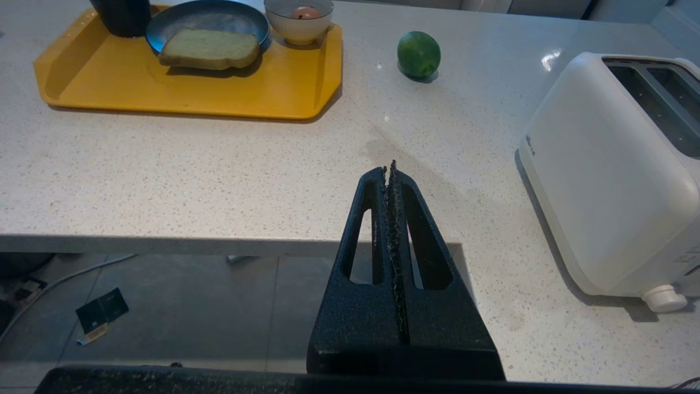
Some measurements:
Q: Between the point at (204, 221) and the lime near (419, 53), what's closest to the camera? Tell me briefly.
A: The point at (204, 221) is closer to the camera.
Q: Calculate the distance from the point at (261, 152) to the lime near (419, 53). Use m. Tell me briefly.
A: Around 0.296 m, point to point.
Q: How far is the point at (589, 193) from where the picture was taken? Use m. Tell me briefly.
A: The depth is 0.338 m.
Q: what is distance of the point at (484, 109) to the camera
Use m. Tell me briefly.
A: Close to 0.554 m.
